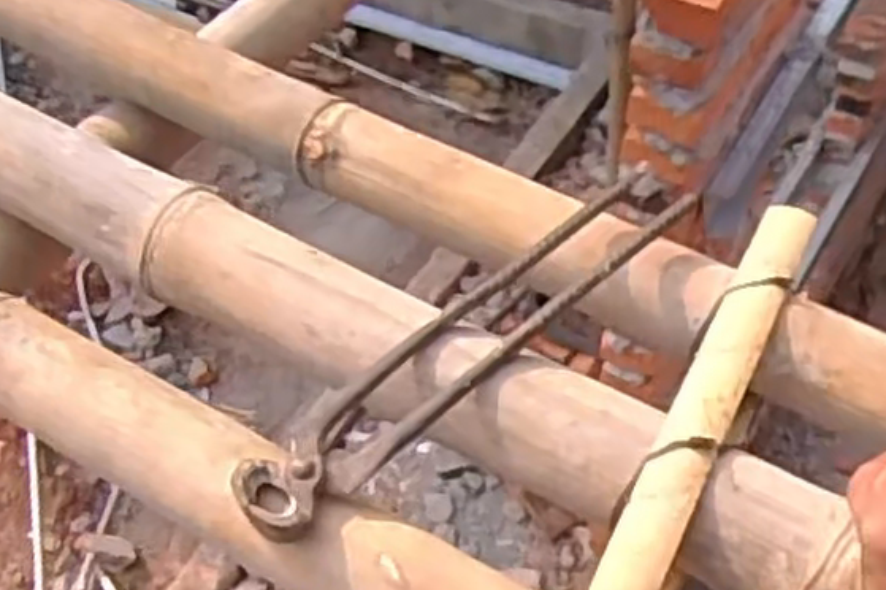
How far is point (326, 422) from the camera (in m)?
0.586
